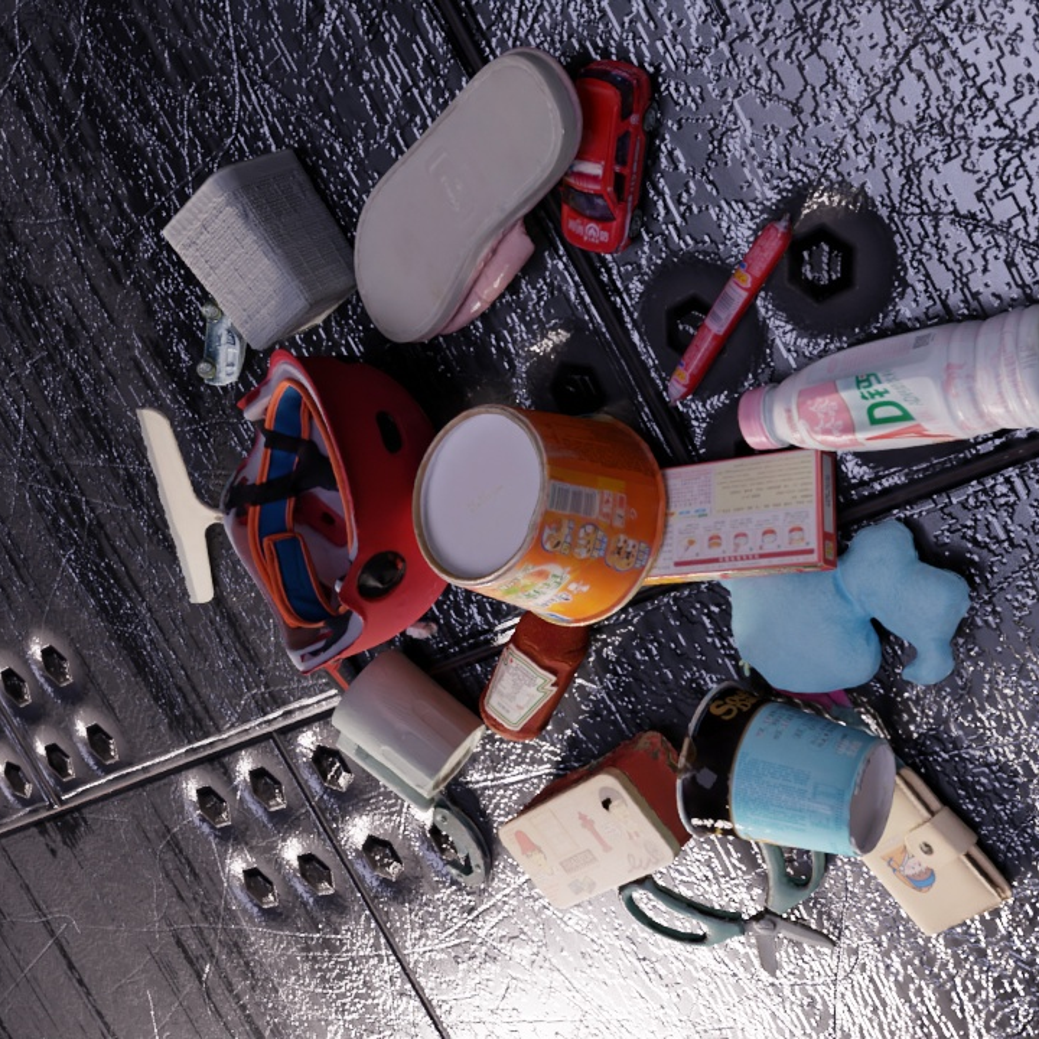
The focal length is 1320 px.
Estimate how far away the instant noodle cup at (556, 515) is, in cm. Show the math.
Edges: (412, 515), (668, 515)
Real span ≈ 17.3 cm
Apparent span = 668 - 412 = 256 px
Distance from the camera = focal length · real span / apparent span = 1320 · 17.3 / 256 = 89.2 cm
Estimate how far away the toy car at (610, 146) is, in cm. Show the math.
Edges: (617, 60), (591, 252)
Real span ≈ 12.3 cm
Apparent span = √((617 - 591)² + (252 - 60)²) = 194 px
Distance from the camera = focal length · real span / apparent span = 1320 · 12.3 / 194 = 83.7 cm
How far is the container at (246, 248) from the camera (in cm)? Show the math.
Edges: (212, 174), (325, 317)
Real span ≈ 13.6 cm
Apparent span = √((325 - 212)² + (317 - 174)²) = 182 px
Distance from the camera = focal length · real span / apparent span = 1320 · 13.6 / 182 = 98.6 cm
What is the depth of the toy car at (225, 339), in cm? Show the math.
Edges: (215, 303), (209, 385)
Real span ≈ 6.7 cm
Apparent span = √((215 - 209)² + (385 - 303)²) = 82 px
Distance from the camera = focal length · real span / apparent span = 1320 · 6.7 / 82 = 107.9 cm
